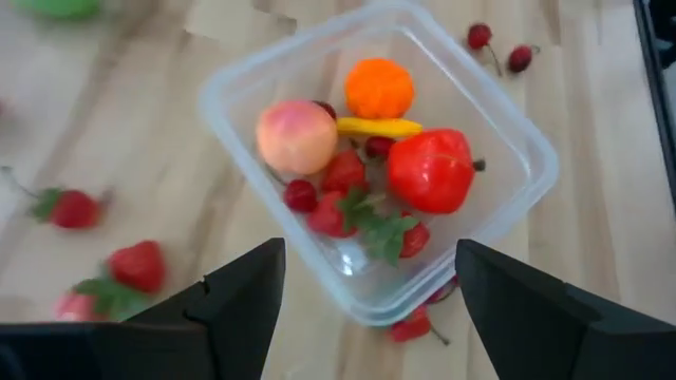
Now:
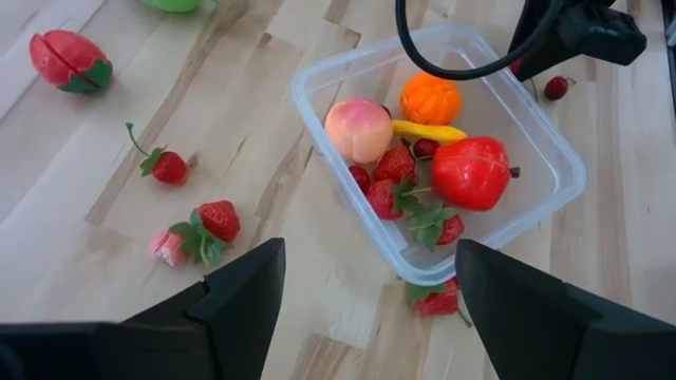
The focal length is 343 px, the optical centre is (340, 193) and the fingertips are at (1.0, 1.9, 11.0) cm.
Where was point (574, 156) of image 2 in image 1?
[543, 141]
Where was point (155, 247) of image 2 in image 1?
[57, 313]
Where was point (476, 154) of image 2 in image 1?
[435, 150]
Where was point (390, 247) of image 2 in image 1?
[340, 277]
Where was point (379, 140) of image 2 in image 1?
[322, 146]
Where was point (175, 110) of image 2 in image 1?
[80, 137]
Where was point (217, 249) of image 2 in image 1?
[137, 302]
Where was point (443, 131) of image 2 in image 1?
[395, 125]
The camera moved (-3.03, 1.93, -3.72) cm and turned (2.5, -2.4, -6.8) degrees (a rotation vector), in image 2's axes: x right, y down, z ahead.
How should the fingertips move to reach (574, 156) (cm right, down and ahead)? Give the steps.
Same point in image 1: (543, 141)
Lens distortion: small
Corrected for the turn = (543, 141) rotated by (-2.5, 2.4, 6.8) degrees = (566, 181)
Disparity in y = 181 - 156 = 25 px
Pixels from centre = 181 - 193 = -12 px
Depth = (focal length × move down - pixels from centre × move ahead) / disparity = (343 × 1.93 - (-12) × (-3.72)) / 25 = (661.99 - 44.64) / 25 = 617.35 / 25 = 24.7 cm
Right of the camera ≈ 17.0 cm
Down from the camera ≈ -2.7 cm
From the fingertips = (right, down, depth) - fingertips = (17.0, -2.7, 24.7) - (1.0, 1.9, 11.0) = (16.0, -4.6, 13.7) cm
Is that point where the fingertips would close? no
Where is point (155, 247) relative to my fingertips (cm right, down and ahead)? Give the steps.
Same point in image 1: (57, 313)
Lens distortion: small
Corrected for the turn = (57, 313) rotated by (-2.5, 2.4, 6.8) degrees = (64, 293)
Disparity in x = 64 - 155 = -91 px
Pixels from centre = 64 - 340 = -276 px
Depth = (focal length × move right - pixels from centre × move ahead) / disparity = (343 × (-3.03) - (-276) × (-3.72)) / (-91) = (-1039.29 - 1026.72) / (-91) = -2066.01 / (-91) = 22.7 cm
Right of the camera ≈ -12.4 cm
Down from the camera ≈ 3.6 cm
From the fingertips = (right, down, depth) - fingertips = (-12.4, 3.6, 22.7) - (1.0, 1.9, 11.0) = (-13.4, 1.7, 11.7) cm
Is that point where the fingertips would close? no
